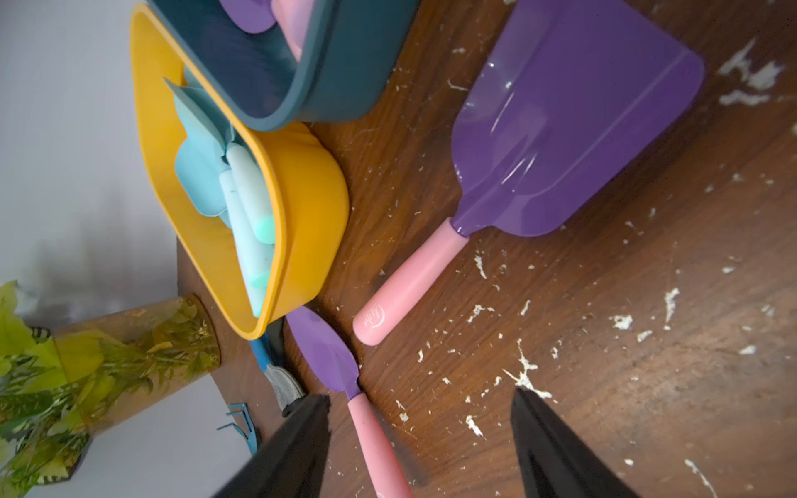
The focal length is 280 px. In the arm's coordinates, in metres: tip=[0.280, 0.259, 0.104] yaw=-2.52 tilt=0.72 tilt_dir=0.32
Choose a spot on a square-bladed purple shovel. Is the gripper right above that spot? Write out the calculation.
Square-bladed purple shovel: pixel (573, 124)
Where the gripper would land: (513, 312)
Error right in the image ≈ 0.019 m
Error up in the image ≈ 0.091 m
Image right, in the arm's axes = (cos(yaw), sin(yaw)) = (cos(-2.52), sin(-2.52)) = (-0.813, -0.582)
Image up, in the arm's axes = (-sin(yaw), cos(yaw)) = (0.582, -0.813)
Move = error right · image right + error up · image up = 0.019 · (-0.813, -0.582) + 0.091 · (0.582, -0.813) = (0.038, -0.085) m
New position = tip + move = (0.280, 0.259) + (0.038, -0.085) = (0.318, 0.174) m
Length of the move = √(0.038² + (-0.085)²) = 0.093 m
Lined up (within 0.02 m)? 0.093 ≥ 0.02, so no
